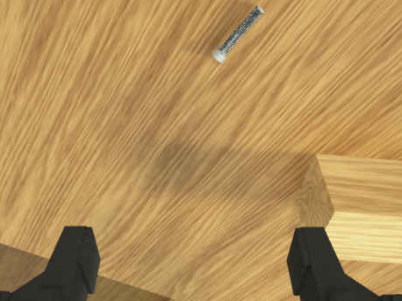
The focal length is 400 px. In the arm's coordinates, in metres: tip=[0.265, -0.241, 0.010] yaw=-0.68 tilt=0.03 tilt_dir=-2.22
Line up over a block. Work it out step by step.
Block: at (385, 208)
Going straight down, the gripper lands at: (192, 80)
Error right in the picture ≈ 0.104 m
Error up in the picture ≈ -0.054 m
Picture right, in the arm's axes = (cos(yaw), sin(yaw)) = (cos(-0.68), sin(-0.68)) = (0.778, -0.629)
Picture up, in the arm's axes = (-sin(yaw), cos(yaw)) = (0.629, 0.778)
Move = error right × picture right + error up × picture up = 0.104 × (0.778, -0.629) + (-0.054) × (0.629, 0.778) = (0.047, -0.107) m
Goal = tip + move = (0.265, -0.241) + (0.047, -0.107) = (0.312, -0.348) m
Distance to move = √(0.047² + (-0.107)²) = 0.117 m
Already lined up (within 0.02 m)? 0.117 ≥ 0.02, so no
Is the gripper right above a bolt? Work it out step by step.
Bolt: at (237, 34)
Going straight down, the gripper lands at: (192, 80)
Error right in the picture ≈ 0.021 m
Error up in the picture ≈ 0.027 m
Picture right, in the arm's axes = (cos(yaw), sin(yaw)) = (cos(-0.68), sin(-0.68)) = (0.778, -0.629)
Picture up, in the arm's axes = (-sin(yaw), cos(yaw)) = (0.629, 0.778)
Move = error right × picture right + error up × picture up = 0.021 × (0.778, -0.629) + 0.027 × (0.629, 0.778) = (0.033, 0.008) m
Goal = tip + move = (0.265, -0.241) + (0.033, 0.008) = (0.298, -0.233) m
Distance to move = √(0.033² + 0.008²) = 0.034 m
Lined up (within 0.02 m)? 0.034 ≥ 0.02, so no
